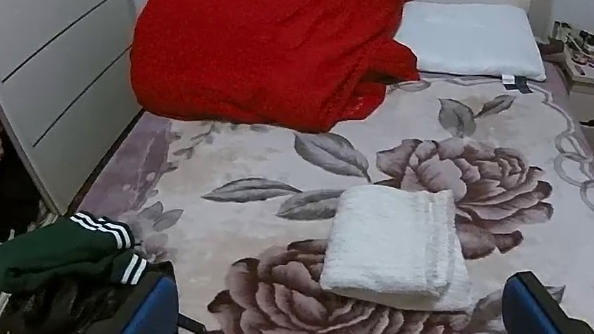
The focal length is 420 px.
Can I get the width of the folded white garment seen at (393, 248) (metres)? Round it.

About 0.22 metres, judging by the image.

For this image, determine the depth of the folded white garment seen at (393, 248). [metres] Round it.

Maybe 0.64 metres.

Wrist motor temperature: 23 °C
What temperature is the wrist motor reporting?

The wrist motor is reporting 23 °C.

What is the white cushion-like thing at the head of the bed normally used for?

It is a pillow, normally used to support the head while sleeping.

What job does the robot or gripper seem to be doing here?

Folding laundry on a bed.

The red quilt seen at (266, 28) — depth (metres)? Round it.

Close to 1.03 metres.

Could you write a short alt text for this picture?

A bed with a floral cover holds a folded white cloth, a rumpled red blanket and a white pillow, with a dark green striped garment at the lower left.

